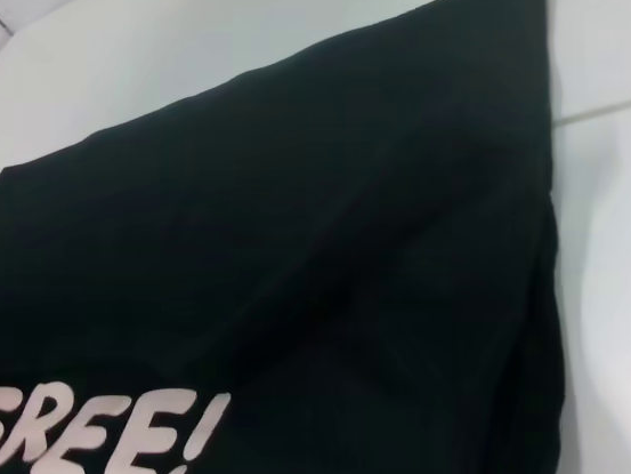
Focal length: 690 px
Which would the camera see as farther away: the surface at (501, 433) or the surface at (485, 66)?

That's the surface at (485, 66).

Which would the camera see as farther away: the surface at (185, 27) or the surface at (211, 248)?

That's the surface at (185, 27).

Which would the camera see as farther away: the surface at (579, 72) or the surface at (410, 53)?

That's the surface at (410, 53).

Which would the camera see as farther away: the black shirt at (283, 242) or the surface at (386, 358)?

That's the black shirt at (283, 242).

